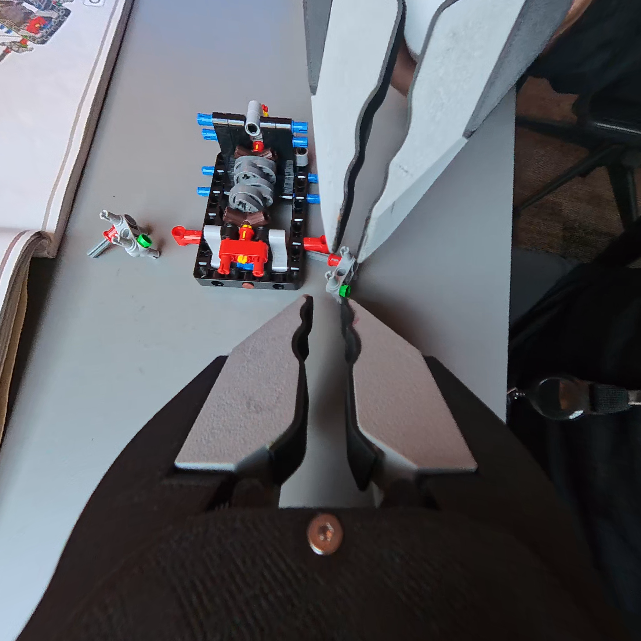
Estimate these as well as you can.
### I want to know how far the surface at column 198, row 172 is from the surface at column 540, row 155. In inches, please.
about 54.9 in

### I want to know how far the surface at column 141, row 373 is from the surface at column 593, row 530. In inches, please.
about 10.3 in

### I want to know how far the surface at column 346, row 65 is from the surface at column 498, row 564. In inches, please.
about 6.1 in

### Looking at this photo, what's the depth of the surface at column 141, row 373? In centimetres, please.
about 15.0 cm

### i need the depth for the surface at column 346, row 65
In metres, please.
about 0.115 m

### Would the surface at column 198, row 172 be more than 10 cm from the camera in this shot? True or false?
true

